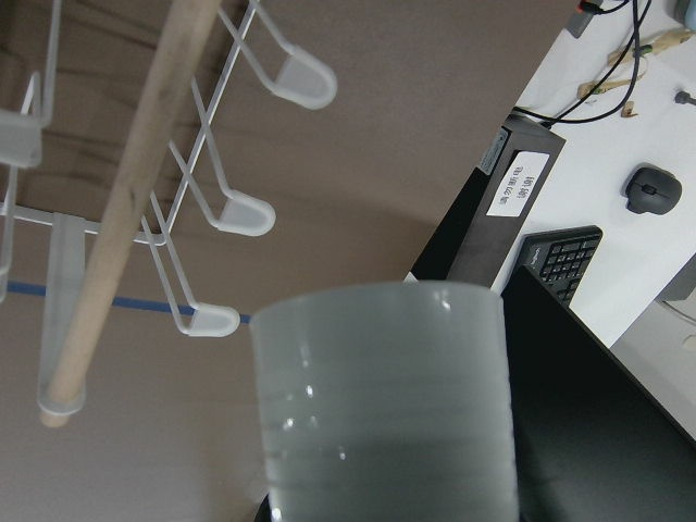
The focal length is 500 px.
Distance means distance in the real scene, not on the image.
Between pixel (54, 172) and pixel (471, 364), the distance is 32.9 cm.
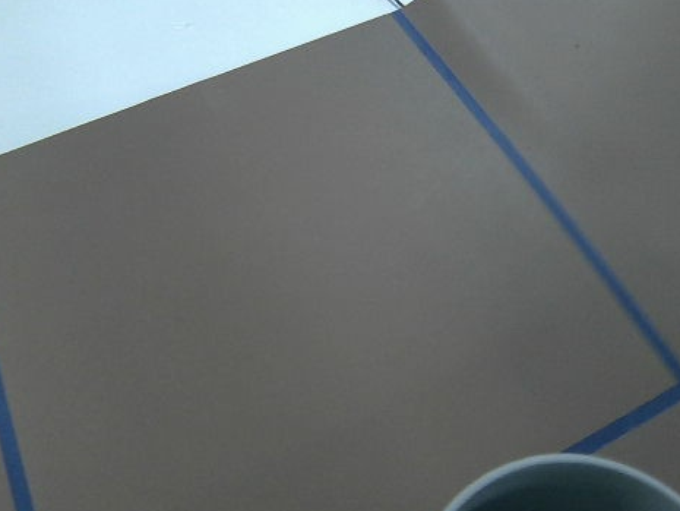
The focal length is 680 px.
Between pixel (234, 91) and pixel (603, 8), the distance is 34.5 cm.
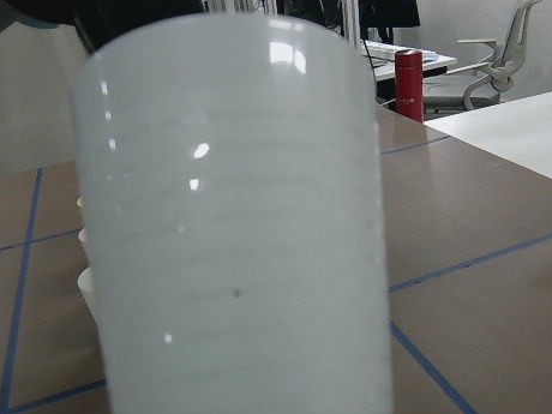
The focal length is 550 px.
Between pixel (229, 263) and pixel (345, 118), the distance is 4.6 cm.
